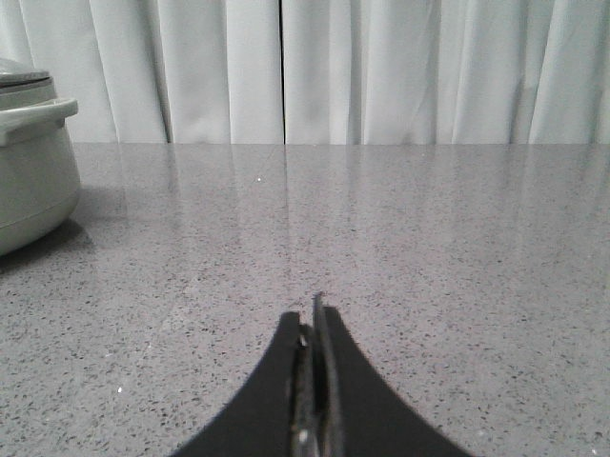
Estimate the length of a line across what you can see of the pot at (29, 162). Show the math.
Actual size ≈ 13.9 cm
Edges: (40, 70), (40, 237)
Size in pixels = 237 − 70 = 167 px
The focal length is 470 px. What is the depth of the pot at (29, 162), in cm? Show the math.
Distance = focal length × actual size ÷ size in pixels = 470 × 13.9 ÷ 167 = 39.1 cm
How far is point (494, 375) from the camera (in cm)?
25.1
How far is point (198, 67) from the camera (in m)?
0.740
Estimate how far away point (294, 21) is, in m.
0.696
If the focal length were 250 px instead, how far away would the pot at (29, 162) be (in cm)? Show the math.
Distance = focal length × actual size ÷ size in pixels = 250 × 13.9 ÷ 167 = 20.8 cm
